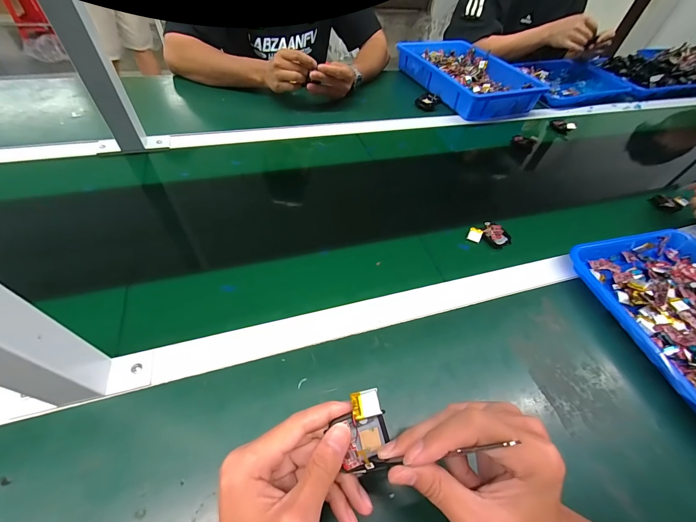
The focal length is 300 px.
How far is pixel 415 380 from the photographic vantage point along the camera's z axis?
333 millimetres

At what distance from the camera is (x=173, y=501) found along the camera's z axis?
0.254 m

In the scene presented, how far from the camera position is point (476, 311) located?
1.300 ft

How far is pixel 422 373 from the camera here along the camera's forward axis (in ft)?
1.116

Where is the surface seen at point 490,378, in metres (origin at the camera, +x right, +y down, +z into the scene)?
(0.165, 0.136, 0.346)

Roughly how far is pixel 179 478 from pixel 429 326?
0.976ft

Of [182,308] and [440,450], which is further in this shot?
[182,308]

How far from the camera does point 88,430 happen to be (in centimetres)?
28.1

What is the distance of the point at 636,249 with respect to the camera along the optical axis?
477 millimetres

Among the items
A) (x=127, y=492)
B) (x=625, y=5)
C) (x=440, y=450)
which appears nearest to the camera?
(x=440, y=450)

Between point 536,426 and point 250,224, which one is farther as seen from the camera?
point 250,224

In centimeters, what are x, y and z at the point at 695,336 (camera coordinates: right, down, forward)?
(44.3, 9.7, 38.2)

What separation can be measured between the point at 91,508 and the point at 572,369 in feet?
1.651

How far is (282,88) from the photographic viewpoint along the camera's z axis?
2.152 feet

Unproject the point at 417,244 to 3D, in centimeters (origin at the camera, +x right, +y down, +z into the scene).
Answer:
(10.7, -2.5, 46.2)

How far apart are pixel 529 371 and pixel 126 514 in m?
0.417

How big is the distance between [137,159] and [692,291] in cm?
92.2

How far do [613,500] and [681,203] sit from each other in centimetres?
58.9

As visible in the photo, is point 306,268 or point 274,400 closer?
point 274,400

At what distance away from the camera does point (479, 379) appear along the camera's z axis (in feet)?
1.126

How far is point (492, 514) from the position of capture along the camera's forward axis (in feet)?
0.595

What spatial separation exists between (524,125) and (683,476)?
791mm

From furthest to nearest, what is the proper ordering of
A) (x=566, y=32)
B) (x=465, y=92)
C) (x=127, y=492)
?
(x=566, y=32) > (x=465, y=92) > (x=127, y=492)
